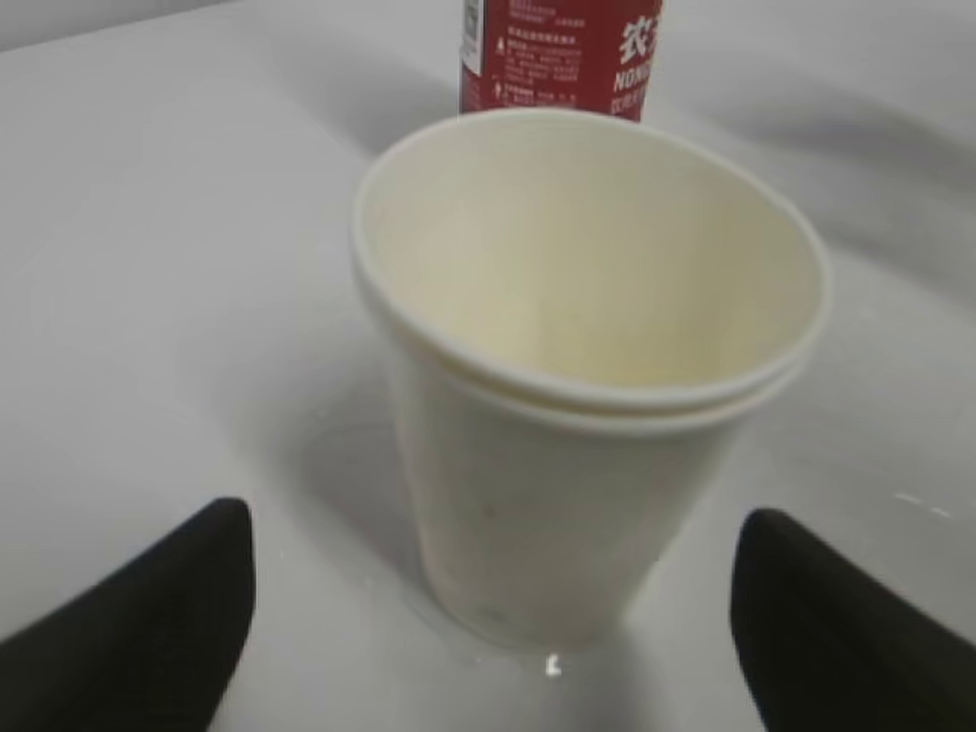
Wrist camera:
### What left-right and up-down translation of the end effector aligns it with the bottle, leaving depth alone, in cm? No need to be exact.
right: 2 cm / up: 7 cm

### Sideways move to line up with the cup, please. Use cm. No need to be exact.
right: 2 cm

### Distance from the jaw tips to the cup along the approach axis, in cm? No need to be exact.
5 cm

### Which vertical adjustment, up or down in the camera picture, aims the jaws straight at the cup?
up

